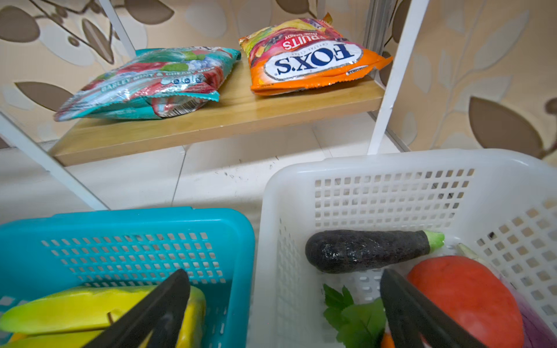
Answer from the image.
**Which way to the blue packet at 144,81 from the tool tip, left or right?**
left

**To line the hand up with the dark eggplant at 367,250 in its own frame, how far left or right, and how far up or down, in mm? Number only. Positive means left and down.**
[-87, 74]

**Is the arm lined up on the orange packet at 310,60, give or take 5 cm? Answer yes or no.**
no

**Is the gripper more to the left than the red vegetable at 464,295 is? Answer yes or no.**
yes

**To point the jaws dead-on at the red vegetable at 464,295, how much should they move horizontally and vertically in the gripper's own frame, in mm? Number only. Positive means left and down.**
[-136, 58]

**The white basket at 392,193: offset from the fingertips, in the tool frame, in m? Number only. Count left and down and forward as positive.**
[-0.117, 0.029, 0.114]

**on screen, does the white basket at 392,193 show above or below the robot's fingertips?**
above

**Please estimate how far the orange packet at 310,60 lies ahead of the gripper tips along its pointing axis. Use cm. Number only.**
14.6

